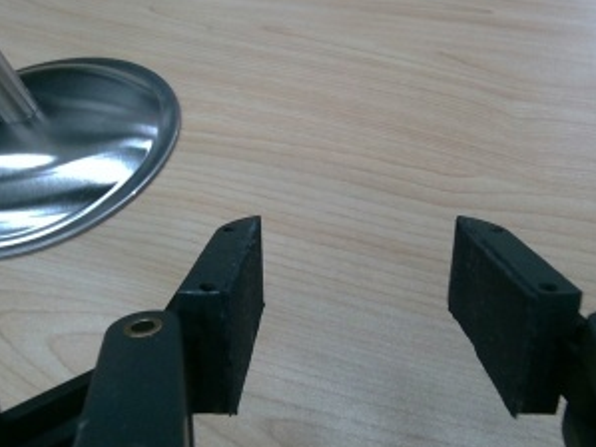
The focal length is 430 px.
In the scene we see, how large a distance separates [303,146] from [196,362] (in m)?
0.16

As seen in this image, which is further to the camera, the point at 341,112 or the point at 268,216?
the point at 341,112

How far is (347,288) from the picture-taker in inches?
6.64

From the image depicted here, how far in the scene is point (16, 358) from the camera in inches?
6.45

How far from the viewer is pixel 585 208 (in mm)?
181

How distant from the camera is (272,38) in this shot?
27.8 cm

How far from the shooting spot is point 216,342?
0.242 ft

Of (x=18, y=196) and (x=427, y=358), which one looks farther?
(x=18, y=196)

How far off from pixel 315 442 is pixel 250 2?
0.29m

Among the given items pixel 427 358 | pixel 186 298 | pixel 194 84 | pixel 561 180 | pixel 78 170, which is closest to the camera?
pixel 186 298

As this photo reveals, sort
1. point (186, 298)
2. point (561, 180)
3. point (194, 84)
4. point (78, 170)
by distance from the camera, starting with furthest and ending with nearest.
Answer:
1. point (194, 84)
2. point (78, 170)
3. point (561, 180)
4. point (186, 298)

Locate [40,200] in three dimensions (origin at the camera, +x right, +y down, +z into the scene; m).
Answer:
(-0.117, -0.011, 0.204)

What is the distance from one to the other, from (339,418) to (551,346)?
89mm

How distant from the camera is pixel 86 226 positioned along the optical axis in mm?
196

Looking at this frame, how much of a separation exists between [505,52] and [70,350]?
0.27 metres

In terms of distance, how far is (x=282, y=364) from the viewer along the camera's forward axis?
0.503ft

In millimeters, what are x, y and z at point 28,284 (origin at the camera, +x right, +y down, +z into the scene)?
(-110, 25, 183)

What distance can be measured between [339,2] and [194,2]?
10.5 centimetres

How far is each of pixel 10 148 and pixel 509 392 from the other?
0.24 meters

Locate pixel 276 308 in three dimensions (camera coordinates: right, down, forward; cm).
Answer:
(-0.8, 3.2, 16.6)

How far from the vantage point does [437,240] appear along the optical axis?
17.8cm

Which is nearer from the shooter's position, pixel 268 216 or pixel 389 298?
pixel 389 298

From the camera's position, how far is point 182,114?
240 millimetres
